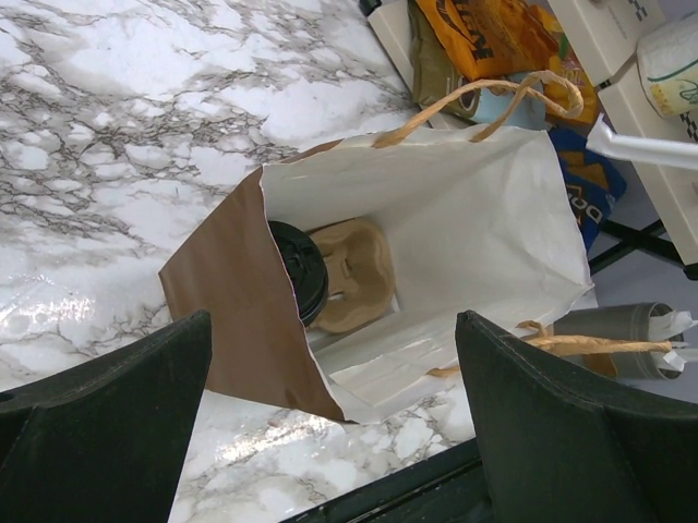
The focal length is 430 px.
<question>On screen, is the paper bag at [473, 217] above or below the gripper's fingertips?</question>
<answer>Above</answer>
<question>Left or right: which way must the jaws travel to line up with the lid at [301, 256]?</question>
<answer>Left</answer>
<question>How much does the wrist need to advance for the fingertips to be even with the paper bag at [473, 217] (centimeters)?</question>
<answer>17.3 centimeters</answer>
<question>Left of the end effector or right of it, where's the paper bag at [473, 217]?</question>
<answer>Right</answer>
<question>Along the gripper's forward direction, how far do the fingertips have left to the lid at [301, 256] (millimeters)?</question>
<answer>123 millimeters</answer>
